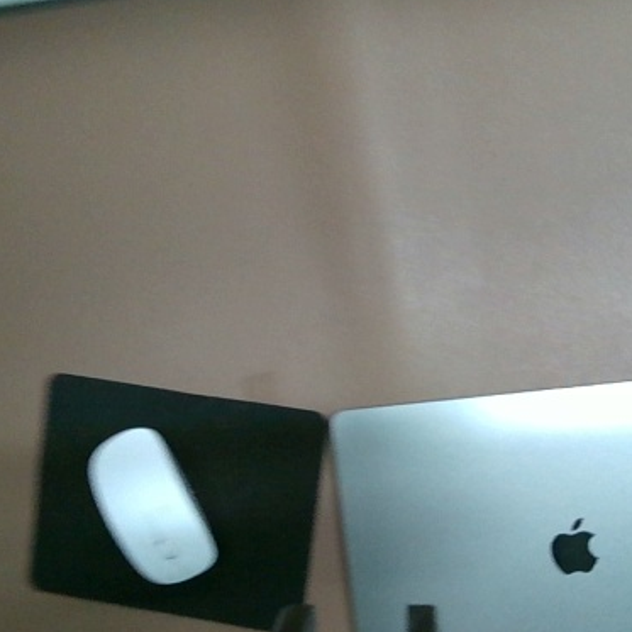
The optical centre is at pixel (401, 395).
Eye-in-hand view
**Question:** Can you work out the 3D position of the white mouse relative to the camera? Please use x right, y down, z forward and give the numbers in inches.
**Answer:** (-6.6, 3.0, 17.4)

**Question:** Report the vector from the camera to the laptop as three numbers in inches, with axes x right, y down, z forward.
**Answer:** (4.5, 3.6, 17.1)

